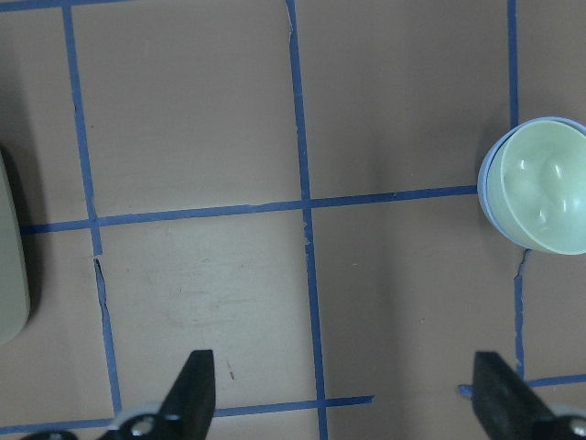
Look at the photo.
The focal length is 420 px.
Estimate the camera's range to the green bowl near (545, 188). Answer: 472 millimeters.
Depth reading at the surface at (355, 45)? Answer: 471 millimeters.
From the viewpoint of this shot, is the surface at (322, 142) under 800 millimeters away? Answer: Yes.
